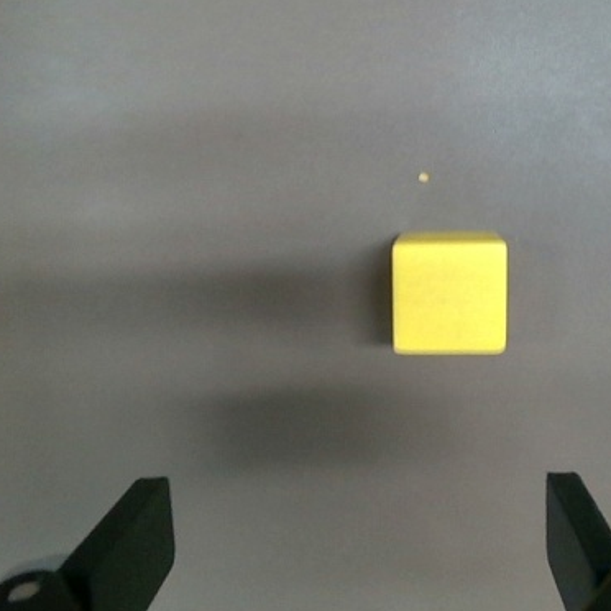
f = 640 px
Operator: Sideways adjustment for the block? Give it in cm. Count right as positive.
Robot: 3.1
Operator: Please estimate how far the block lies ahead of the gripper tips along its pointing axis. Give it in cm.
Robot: 9.0
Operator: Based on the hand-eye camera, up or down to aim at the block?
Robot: up
